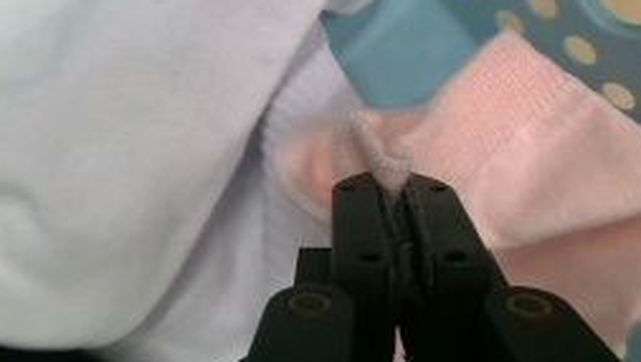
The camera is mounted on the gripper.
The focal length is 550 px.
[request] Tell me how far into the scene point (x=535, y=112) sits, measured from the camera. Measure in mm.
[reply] 118 mm
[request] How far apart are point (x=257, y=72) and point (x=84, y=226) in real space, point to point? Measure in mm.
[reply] 53 mm
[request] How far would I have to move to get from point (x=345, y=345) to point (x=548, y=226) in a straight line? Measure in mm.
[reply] 69 mm
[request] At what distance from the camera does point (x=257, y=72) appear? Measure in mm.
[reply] 134 mm
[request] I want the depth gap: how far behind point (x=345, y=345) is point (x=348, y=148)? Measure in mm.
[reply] 62 mm
